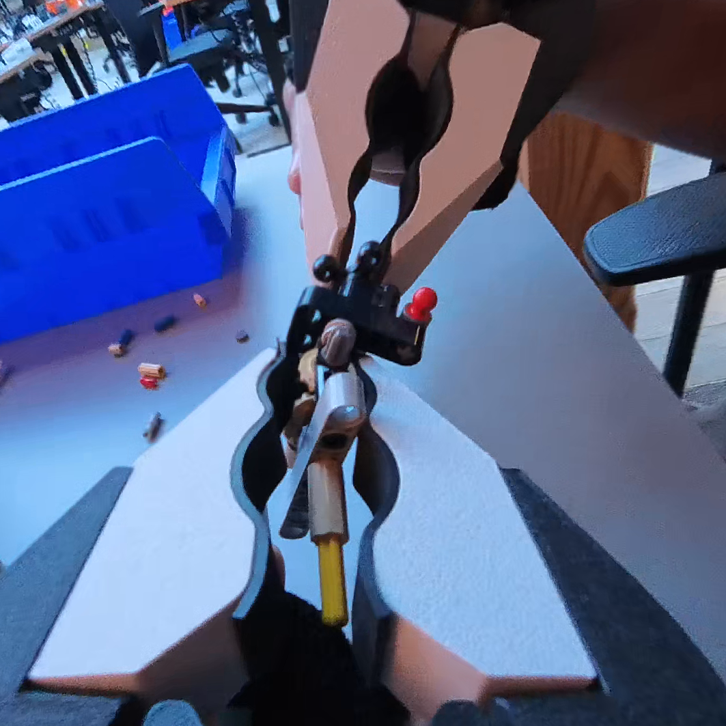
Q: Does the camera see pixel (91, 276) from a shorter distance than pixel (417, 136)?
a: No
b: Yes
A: a
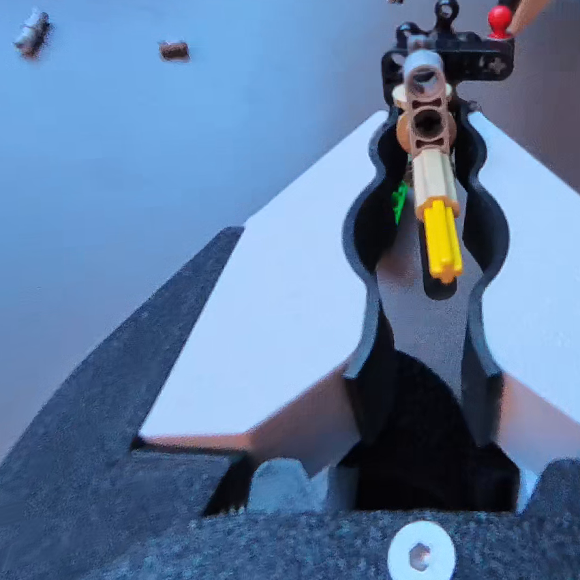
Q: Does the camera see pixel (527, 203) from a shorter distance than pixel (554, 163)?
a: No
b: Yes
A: b
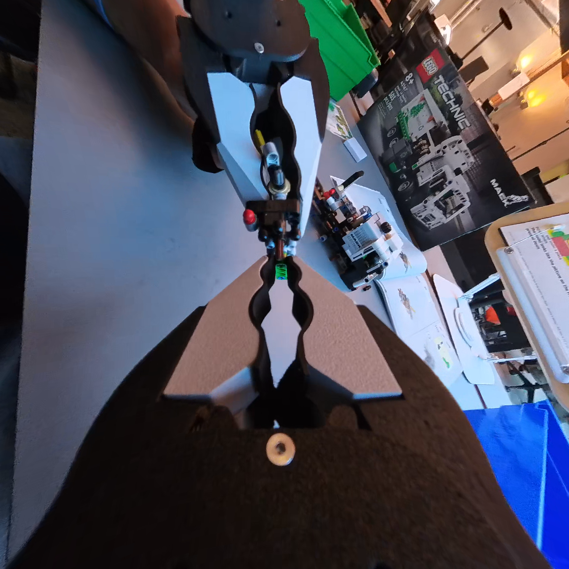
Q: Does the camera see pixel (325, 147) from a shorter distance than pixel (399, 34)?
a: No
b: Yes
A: b
